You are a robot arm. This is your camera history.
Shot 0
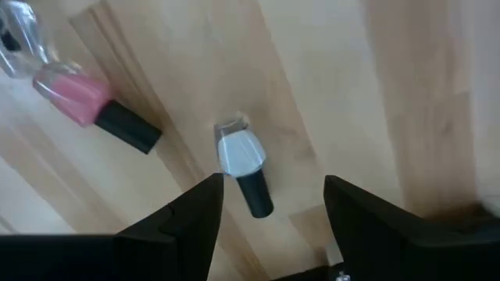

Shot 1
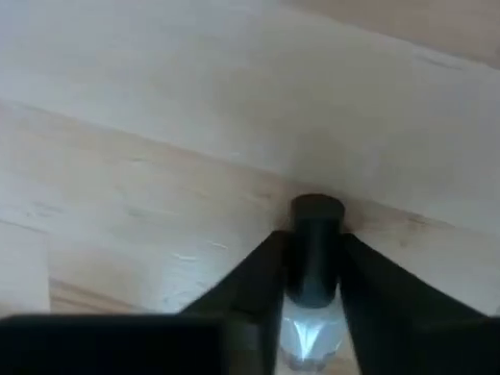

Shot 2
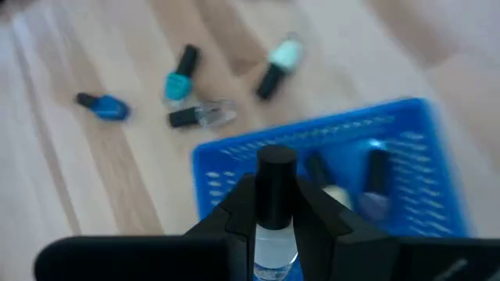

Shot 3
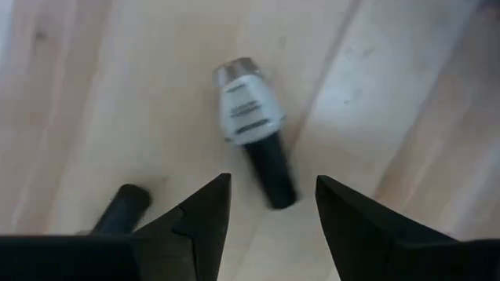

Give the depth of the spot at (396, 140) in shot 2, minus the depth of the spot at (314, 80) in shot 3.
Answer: 2.9 in
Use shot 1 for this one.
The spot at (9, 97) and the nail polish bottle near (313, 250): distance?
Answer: 3.8 in
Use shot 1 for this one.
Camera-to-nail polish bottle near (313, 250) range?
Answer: 3.7 in
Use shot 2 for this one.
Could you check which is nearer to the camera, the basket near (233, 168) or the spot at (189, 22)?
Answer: the basket near (233, 168)
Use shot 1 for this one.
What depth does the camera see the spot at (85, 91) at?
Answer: 3.8 in
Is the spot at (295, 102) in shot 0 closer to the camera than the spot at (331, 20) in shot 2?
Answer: yes
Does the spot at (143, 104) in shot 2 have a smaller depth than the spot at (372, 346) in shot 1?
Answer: no
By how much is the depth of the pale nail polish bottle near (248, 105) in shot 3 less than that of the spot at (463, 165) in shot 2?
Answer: 3.3 in
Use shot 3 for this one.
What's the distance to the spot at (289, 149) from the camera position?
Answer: 4.4 in
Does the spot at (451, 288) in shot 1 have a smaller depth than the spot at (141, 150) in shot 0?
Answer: yes
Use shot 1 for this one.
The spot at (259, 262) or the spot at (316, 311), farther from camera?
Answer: the spot at (316, 311)
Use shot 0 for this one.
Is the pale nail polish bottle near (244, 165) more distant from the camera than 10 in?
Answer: no
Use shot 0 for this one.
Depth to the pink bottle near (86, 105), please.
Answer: 4.8 in
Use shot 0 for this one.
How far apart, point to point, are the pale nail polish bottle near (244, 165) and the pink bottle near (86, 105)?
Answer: 3.3 in
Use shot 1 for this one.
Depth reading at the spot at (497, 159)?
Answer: 3.4 in
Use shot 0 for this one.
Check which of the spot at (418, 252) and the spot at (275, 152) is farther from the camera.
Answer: the spot at (275, 152)
